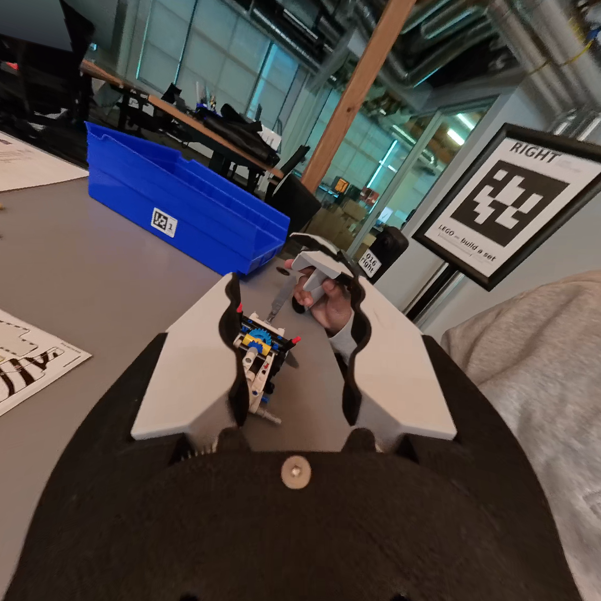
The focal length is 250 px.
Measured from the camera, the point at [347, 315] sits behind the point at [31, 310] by 22.4 cm.
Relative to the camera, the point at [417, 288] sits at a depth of 318.3 cm.
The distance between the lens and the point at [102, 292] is 25.5 cm.
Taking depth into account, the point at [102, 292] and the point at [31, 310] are 5.6 cm apart.
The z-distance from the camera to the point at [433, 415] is 6.5 cm.
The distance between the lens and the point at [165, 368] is 7.7 cm.
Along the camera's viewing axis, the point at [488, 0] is 179.2 cm out.
